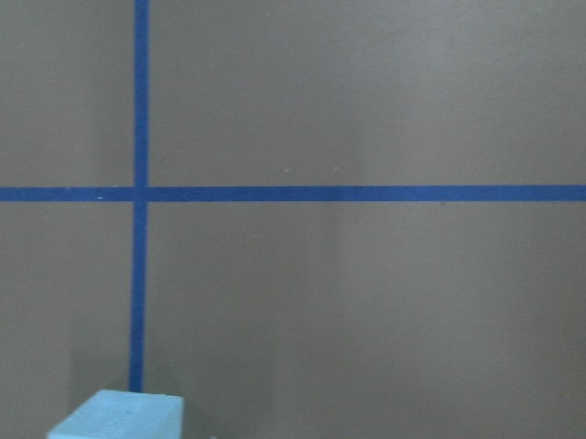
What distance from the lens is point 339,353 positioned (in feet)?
0.909

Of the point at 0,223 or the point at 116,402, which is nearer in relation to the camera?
the point at 116,402

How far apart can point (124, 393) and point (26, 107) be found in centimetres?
20.7

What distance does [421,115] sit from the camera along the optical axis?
26.9 centimetres

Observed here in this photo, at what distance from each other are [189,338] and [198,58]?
7.40 inches

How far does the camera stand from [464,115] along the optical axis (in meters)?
0.266

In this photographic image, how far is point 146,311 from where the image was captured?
0.942 ft

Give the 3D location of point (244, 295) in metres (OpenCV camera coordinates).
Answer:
(-0.033, 0.052, 0.281)

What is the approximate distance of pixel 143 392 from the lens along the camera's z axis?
0.289 m

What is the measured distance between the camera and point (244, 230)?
0.918 ft

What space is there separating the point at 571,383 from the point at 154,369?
10.69 inches

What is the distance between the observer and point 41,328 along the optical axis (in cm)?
29.4

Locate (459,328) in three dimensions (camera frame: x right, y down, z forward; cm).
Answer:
(10.6, 7.1, 27.0)

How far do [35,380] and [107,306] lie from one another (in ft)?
0.248

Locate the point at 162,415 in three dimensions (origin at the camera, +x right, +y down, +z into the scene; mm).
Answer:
(-80, 122, 259)

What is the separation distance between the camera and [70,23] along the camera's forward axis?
28.6 cm

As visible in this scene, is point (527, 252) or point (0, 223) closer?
point (527, 252)

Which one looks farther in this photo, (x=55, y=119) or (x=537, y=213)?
(x=55, y=119)

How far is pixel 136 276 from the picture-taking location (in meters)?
0.287

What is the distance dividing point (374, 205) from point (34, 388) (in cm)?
26.8

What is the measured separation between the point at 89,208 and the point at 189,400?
14.8 cm
